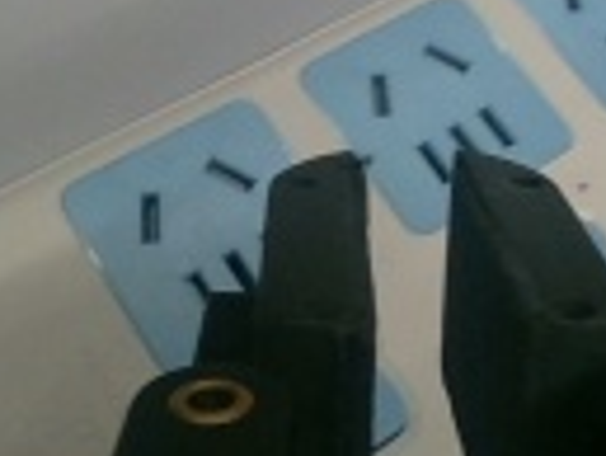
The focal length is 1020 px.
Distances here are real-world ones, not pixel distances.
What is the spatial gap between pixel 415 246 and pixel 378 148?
1.7cm

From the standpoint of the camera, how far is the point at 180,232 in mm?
148

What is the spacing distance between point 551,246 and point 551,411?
0.016 metres

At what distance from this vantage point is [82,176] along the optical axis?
149 millimetres

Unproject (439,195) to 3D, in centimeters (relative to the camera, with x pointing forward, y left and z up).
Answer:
(15.6, -2.1, 0.5)

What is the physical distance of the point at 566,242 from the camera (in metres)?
0.087

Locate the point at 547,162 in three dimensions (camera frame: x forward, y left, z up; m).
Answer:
(0.161, -0.039, 0.011)

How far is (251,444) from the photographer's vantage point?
0.224 ft

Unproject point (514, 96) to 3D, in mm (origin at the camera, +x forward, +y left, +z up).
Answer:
(166, -35, 22)

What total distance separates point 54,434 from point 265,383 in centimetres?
7.0

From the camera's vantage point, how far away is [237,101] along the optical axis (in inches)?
6.22

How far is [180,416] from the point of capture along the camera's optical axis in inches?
2.80

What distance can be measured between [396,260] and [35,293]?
0.171 ft

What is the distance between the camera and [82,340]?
14.0 centimetres

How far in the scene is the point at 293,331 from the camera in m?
0.079

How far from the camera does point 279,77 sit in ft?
0.527
